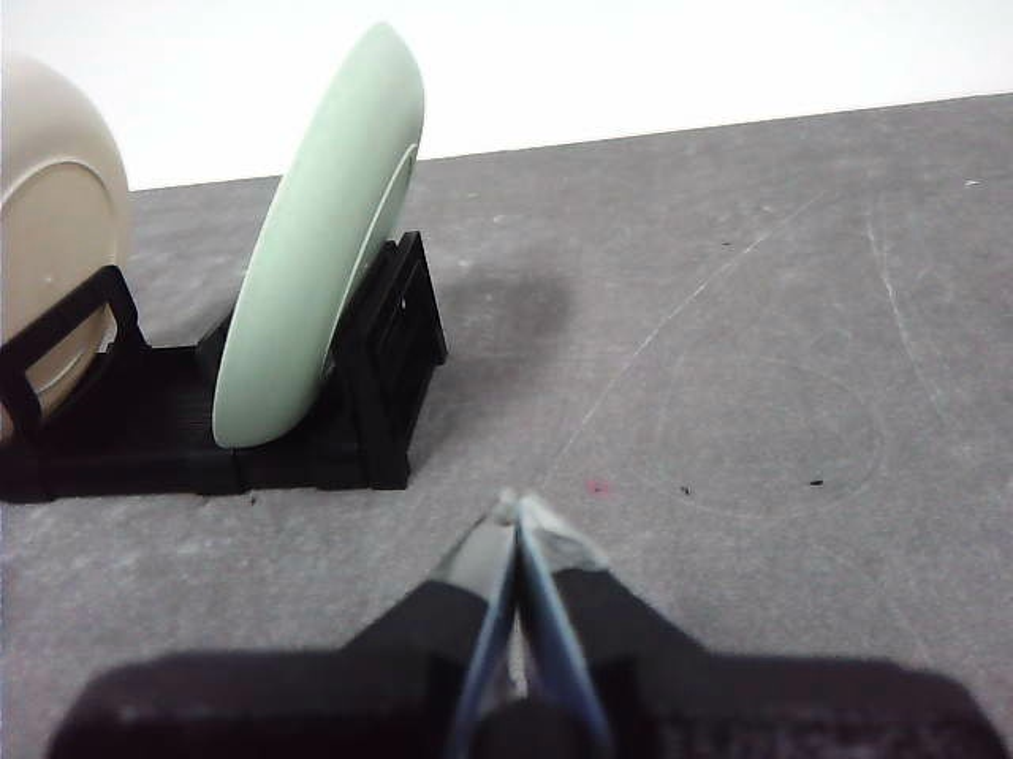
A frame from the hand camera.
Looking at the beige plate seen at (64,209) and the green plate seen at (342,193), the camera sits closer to the green plate.
